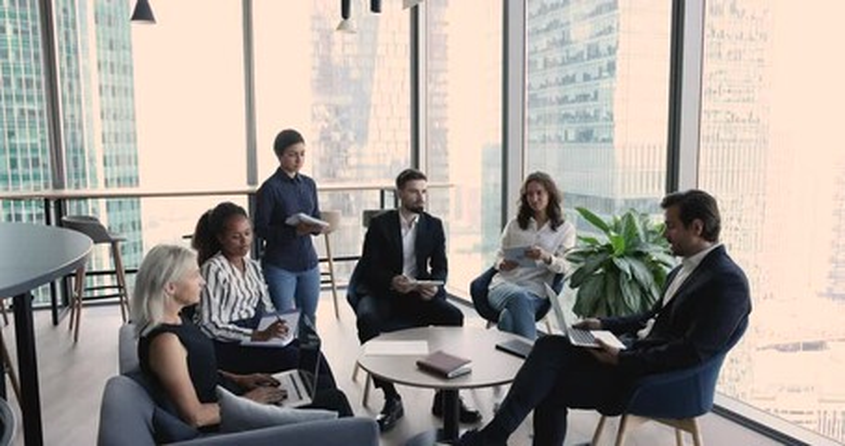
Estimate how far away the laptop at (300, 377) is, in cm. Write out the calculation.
Edges: (290, 313), (281, 405)
Actual span ≈ 33.1 cm
Span in the image = √((290 − 281)² + (405 − 313)²) = 92 px
Focal length ≈ 680 px
Depth = focal length × actual span / span in the image = 680 × 33.1 / 92 = 244.7 cm
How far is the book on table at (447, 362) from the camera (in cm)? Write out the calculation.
Edges: (423, 356), (470, 372)
Actual span ≈ 18.9 cm
Span in the image = √((470 − 423)² + (372 − 356)²) = 50 px
Depth = focal length × actual span / span in the image = 680 × 18.9 / 50 = 257.0 cm
